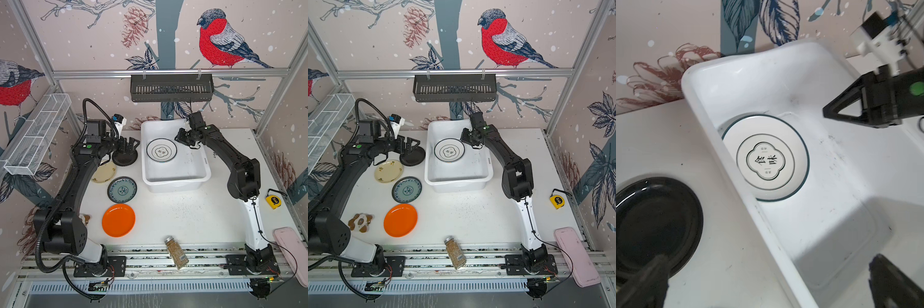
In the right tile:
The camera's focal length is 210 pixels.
To be in line with the black plate at 646,231, the fingertips should slide 18.6cm left.
In the gripper's forward direction, the gap from the tips to the black plate at 646,231 measures 17.3cm.
